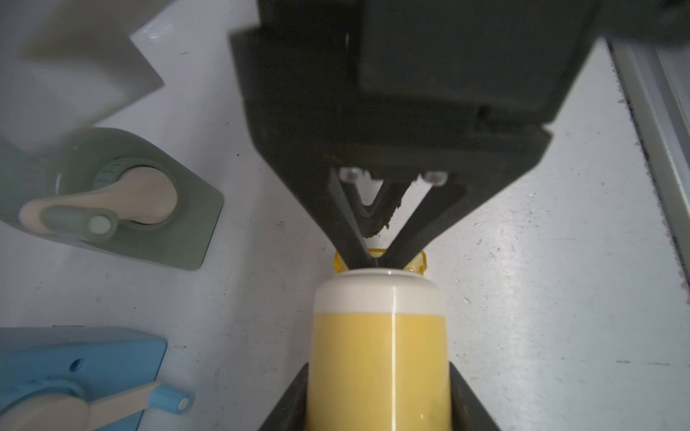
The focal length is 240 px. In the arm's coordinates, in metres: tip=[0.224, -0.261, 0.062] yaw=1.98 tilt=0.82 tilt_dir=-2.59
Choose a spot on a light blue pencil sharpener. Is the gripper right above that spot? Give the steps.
Light blue pencil sharpener: pixel (80, 394)
Where the gripper would land: (365, 367)
Gap right in the image ≈ -0.134 m
Gap up in the image ≈ -0.012 m
Image right, in the arm's axes = (cos(yaw), sin(yaw)) = (cos(1.98), sin(1.98)) = (-0.398, 0.917)
Image up, in the arm's axes = (-sin(yaw), cos(yaw)) = (-0.917, -0.398)
Move = gap right × image right + gap up × image up = -0.134 × (-0.398, 0.917) + (-0.012) × (-0.917, -0.398) = (0.064, -0.118) m
Target = tip + move = (0.224, -0.261) + (0.064, -0.118) = (0.288, -0.379) m
Distance to move = √(0.064² + (-0.118)²) = 0.134 m
Lined up (within 0.02 m)? 0.134 ≥ 0.02, so no
